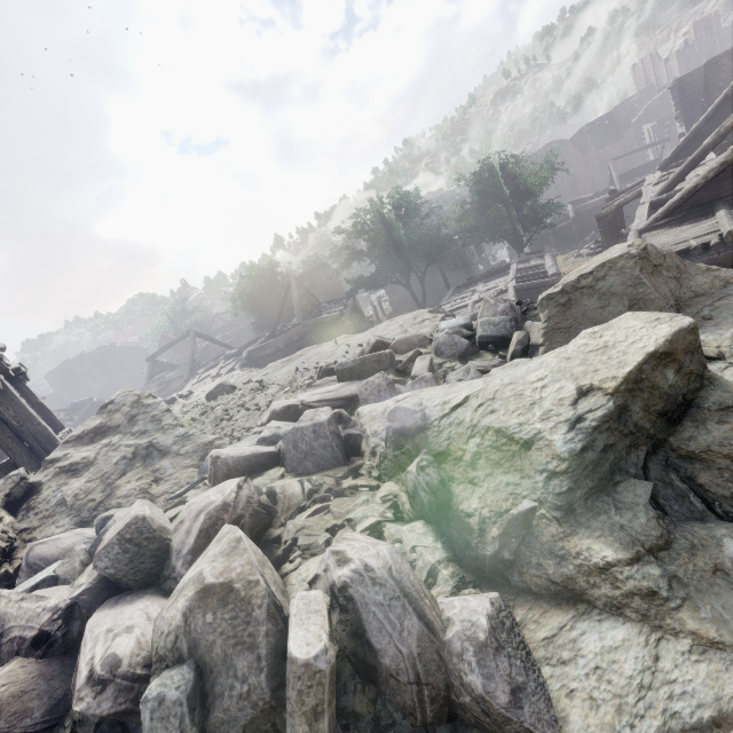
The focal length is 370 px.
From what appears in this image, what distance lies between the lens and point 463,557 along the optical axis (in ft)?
5.99

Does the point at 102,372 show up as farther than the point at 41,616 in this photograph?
Yes

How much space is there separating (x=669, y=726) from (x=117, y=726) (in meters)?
2.09

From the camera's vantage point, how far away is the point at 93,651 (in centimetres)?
154

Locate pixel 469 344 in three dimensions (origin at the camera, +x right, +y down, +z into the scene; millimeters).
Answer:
(1152, -251, 4117)

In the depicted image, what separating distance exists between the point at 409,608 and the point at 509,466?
0.79 m

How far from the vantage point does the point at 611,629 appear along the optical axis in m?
1.30

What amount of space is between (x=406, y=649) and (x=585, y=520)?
878 millimetres

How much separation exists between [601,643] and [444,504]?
85 centimetres

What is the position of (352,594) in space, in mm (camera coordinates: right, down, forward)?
(-58, 933, 1497)

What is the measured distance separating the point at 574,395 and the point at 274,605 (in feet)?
5.09

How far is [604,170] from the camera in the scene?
60062 millimetres

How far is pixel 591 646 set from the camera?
128cm

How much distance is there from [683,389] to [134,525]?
296 cm

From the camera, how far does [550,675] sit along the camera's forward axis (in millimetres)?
1264

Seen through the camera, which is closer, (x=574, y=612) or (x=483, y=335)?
(x=574, y=612)

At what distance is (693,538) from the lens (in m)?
1.34

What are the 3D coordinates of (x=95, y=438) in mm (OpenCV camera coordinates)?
(-3669, 970, 4965)

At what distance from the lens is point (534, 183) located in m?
29.5

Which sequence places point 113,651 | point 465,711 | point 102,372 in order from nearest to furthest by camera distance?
point 465,711
point 113,651
point 102,372

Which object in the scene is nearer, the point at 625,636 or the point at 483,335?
the point at 625,636

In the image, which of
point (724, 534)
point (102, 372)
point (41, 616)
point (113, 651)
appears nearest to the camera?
point (724, 534)

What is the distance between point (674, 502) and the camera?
151 cm
